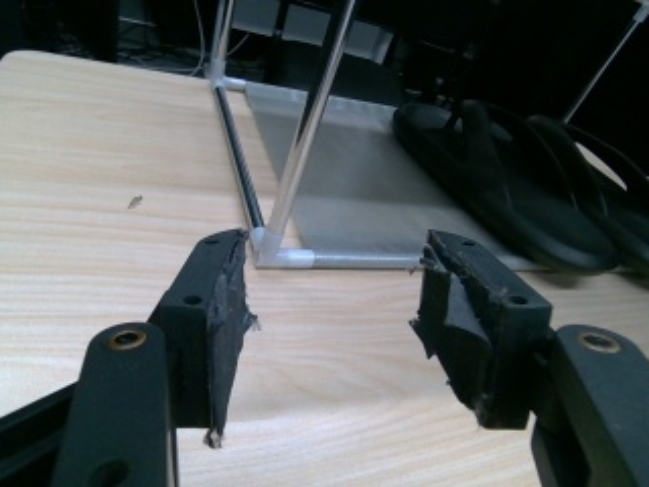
Input: how far is it the spot at pixel (536, 191) to the spot at pixel (108, 65)
Use millimeters. Return JSON.
Output: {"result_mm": 409}
Input: Tell me if the spot at pixel (108, 65) is farther away than the spot at pixel (319, 341). Return JSON.
Output: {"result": true}
Input: Compared with the spot at pixel (398, 285), is the spot at pixel (114, 96) farther from the camera? Return JSON.
Output: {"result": true}
Input: From the spot at pixel (142, 216), how far is the spot at pixel (319, 341) in millimeters? Return JSON.
Output: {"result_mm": 135}
Input: quick q: the spot at pixel (323, 226) under 700mm from the cam? Return JSON.
Output: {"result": true}
Input: Tell me how far into the scene the spot at pixel (536, 191) sits, measured from the camera. Use millimeters. Return JSON.
Output: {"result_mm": 387}
